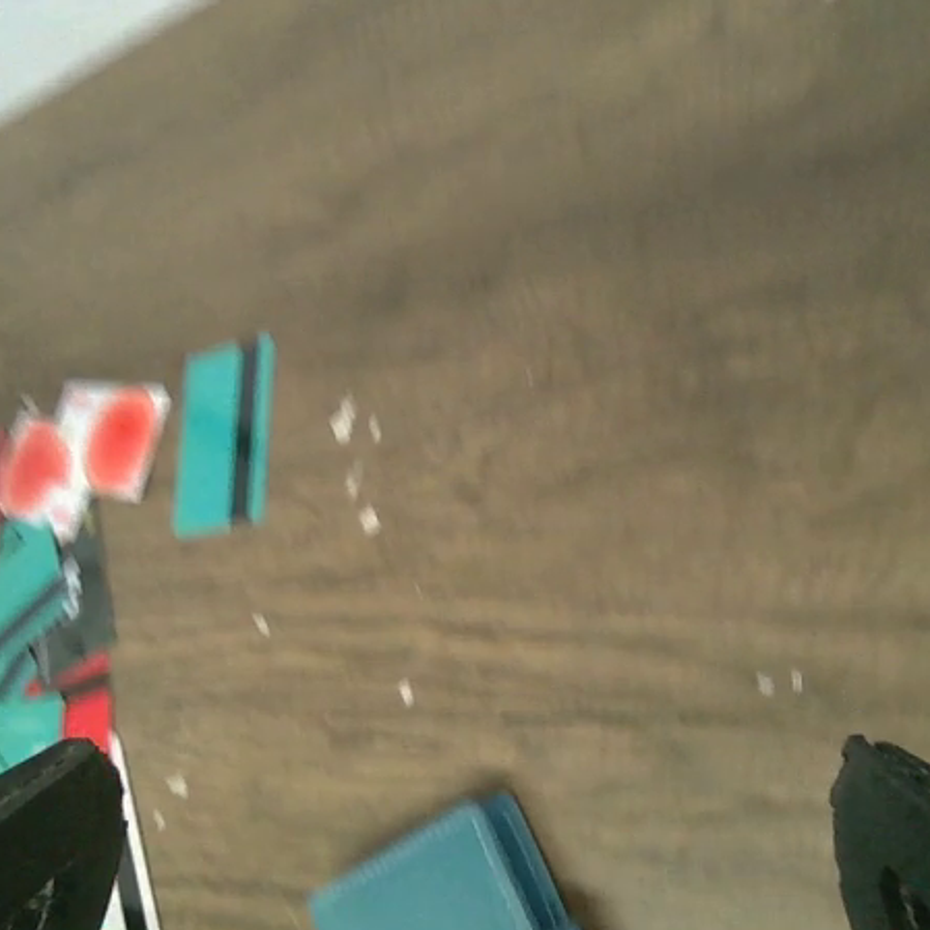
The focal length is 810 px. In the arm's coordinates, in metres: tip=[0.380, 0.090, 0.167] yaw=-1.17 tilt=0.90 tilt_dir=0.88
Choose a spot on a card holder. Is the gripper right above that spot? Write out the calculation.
Card holder: pixel (438, 912)
Where the gripper would land: (754, 779)
Gap right in the picture ≈ -0.090 m
Gap up in the picture ≈ -0.037 m
Picture right, in the arm's axes = (cos(yaw), sin(yaw)) = (cos(-1.17), sin(-1.17)) = (0.390, -0.921)
Picture up, in the arm's axes = (-sin(yaw), cos(yaw)) = (0.921, 0.390)
Move = gap right · picture right + gap up · picture up = -0.090 · (0.390, -0.921) + (-0.037) · (0.921, 0.390) = (-0.069, 0.068) m
Target = tip + move = (0.380, 0.090) + (-0.069, 0.068) = (0.311, 0.158) m
Length of the move = √((-0.069)² + 0.068²) = 0.097 m
Lined up (within 0.02 m)? 0.097 ≥ 0.02, so no
